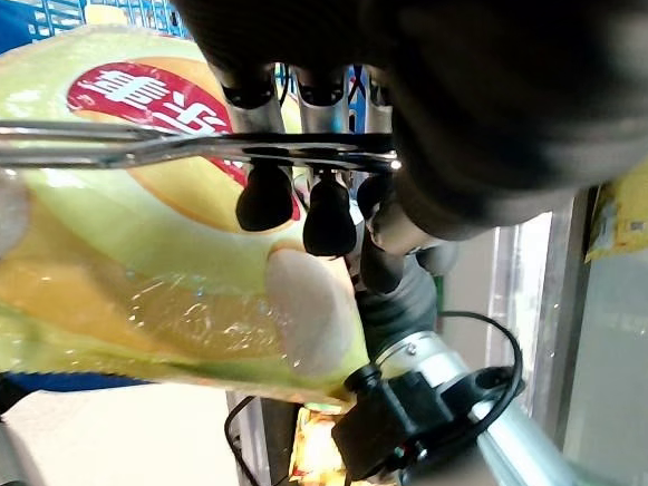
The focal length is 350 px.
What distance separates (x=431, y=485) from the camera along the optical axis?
189 mm

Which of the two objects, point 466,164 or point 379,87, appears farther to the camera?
point 379,87

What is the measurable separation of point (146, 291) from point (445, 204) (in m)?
0.134

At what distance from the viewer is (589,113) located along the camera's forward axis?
49mm

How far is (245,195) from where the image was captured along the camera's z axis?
130 millimetres

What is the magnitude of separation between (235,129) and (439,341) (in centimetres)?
22.8

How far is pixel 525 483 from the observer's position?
176mm

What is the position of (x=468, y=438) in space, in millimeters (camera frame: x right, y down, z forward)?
(79, 107, 185)

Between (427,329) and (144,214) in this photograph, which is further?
(427,329)

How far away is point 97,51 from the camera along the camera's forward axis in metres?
0.197

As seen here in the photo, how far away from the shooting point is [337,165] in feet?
0.417

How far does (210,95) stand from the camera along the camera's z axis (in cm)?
20.7

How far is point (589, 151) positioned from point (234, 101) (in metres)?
0.089

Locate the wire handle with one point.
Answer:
(133, 148)

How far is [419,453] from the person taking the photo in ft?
0.628

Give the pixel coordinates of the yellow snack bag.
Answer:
(133, 253)

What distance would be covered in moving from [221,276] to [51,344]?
0.236ft

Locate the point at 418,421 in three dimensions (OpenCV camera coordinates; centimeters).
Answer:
(5.4, 10.3, 19.4)

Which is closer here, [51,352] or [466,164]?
[466,164]
